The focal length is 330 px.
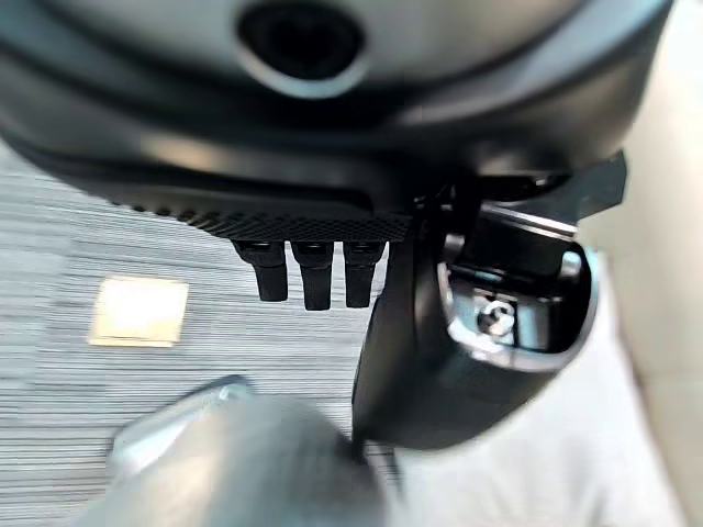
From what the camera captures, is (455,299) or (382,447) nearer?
(455,299)

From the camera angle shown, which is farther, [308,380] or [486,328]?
[308,380]

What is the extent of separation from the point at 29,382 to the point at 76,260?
204mm

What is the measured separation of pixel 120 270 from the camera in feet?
1.902

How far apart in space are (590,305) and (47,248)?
2.516ft

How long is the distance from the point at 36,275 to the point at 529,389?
0.757 m

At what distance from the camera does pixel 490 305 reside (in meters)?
0.064

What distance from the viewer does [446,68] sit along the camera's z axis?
4.5 centimetres

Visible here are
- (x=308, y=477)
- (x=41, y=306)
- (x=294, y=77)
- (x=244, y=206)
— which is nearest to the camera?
(x=294, y=77)

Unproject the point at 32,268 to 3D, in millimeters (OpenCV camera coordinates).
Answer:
(-558, -13, 550)

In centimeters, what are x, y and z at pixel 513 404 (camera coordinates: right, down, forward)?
(3.0, 2.6, 6.8)

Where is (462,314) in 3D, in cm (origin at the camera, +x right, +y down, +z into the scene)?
(1.8, 0.7, 6.2)

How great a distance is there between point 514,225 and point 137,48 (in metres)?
0.063

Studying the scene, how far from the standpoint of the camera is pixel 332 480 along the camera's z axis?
12.4cm

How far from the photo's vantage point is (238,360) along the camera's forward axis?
1.949 feet

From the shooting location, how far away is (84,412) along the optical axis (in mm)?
530

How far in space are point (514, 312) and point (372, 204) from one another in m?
0.035

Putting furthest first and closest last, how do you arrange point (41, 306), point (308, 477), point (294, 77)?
point (41, 306) → point (308, 477) → point (294, 77)

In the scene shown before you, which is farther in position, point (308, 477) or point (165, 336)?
point (165, 336)

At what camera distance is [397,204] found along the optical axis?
0.223 feet

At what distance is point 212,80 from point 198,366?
624mm

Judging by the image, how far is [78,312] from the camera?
0.554m

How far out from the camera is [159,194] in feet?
0.211
